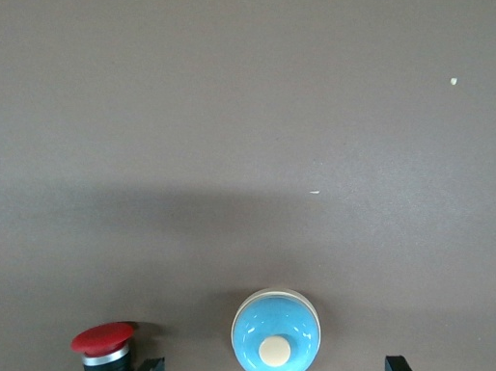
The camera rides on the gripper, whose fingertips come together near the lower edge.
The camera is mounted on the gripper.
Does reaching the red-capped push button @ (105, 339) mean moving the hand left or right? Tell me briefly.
Looks like left.
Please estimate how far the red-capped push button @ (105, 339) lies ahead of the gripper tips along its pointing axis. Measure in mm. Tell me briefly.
Roughly 82 millimeters ahead of the tips.
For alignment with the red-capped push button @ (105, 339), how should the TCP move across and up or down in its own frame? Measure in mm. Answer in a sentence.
The gripper should go 118 millimeters to the left and 25 millimeters down.
